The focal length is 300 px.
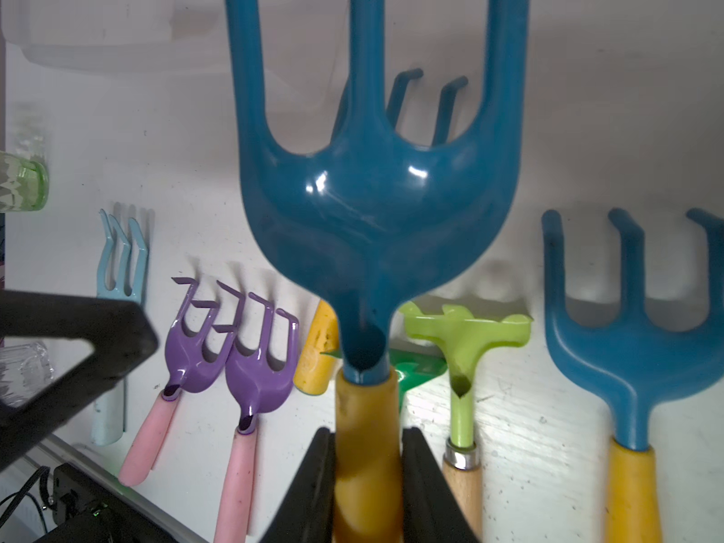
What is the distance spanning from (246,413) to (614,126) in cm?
30.0

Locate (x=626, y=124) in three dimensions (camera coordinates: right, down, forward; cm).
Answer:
(13.6, -7.1, 15.6)

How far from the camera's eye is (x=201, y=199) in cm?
26.6

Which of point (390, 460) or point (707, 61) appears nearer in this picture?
point (390, 460)

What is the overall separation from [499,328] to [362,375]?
12.6cm

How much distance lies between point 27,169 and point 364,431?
0.486m

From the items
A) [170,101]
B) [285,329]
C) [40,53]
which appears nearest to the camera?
[285,329]

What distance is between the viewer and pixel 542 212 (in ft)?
0.567

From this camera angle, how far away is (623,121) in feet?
0.513

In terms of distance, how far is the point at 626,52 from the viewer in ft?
0.506

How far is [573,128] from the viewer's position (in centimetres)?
16.4

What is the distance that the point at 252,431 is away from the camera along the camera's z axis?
0.814 ft

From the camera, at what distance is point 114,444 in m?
0.332

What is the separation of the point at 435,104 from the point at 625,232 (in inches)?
4.91

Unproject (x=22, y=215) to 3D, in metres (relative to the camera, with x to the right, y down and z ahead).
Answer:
(-0.425, -0.066, 0.380)

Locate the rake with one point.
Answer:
(376, 211)

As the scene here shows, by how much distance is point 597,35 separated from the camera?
0.520 feet

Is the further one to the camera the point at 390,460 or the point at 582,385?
the point at 582,385
